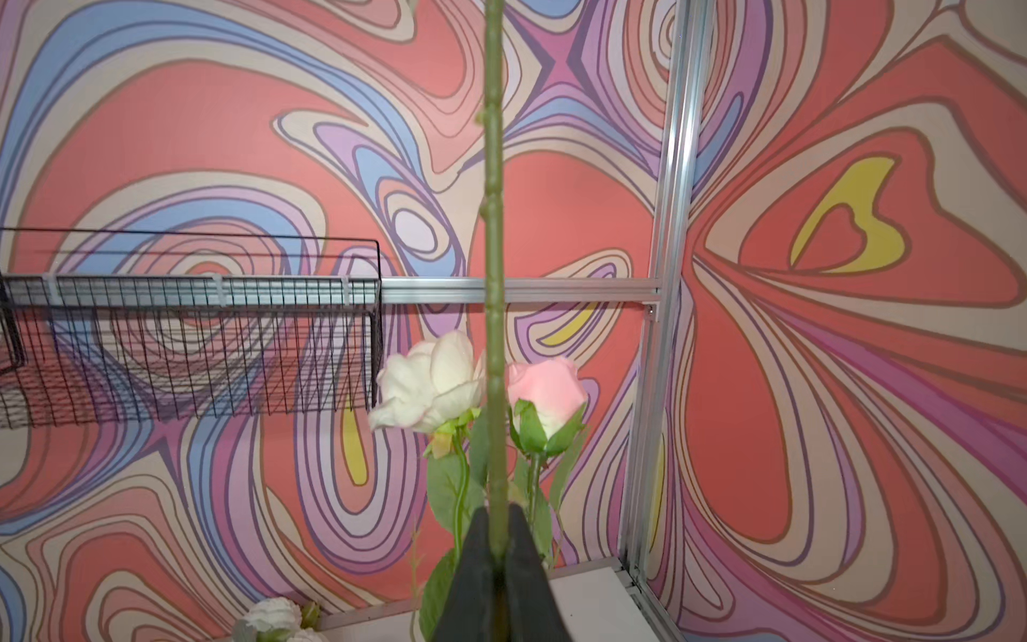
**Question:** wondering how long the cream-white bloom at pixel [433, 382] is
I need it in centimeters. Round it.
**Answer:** Around 7 cm long.

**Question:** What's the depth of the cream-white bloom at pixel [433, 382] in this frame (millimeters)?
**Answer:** Close to 227 mm.

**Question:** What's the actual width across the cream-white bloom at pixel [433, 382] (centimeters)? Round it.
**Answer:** About 5 cm, judging by the image.

